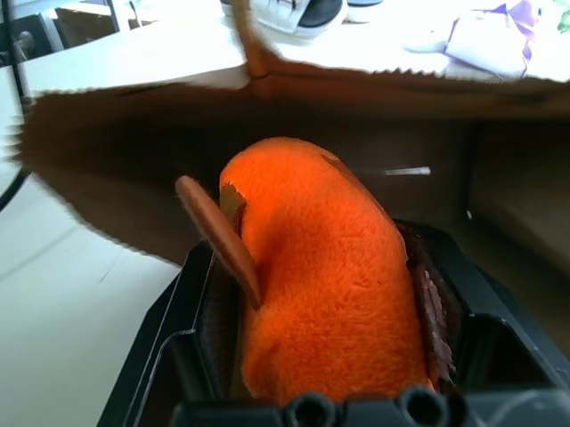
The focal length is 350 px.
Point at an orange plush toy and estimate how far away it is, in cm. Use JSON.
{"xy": [331, 325], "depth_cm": 6.2}
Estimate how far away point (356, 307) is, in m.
0.062
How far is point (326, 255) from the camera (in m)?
0.067
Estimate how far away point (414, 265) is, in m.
0.072
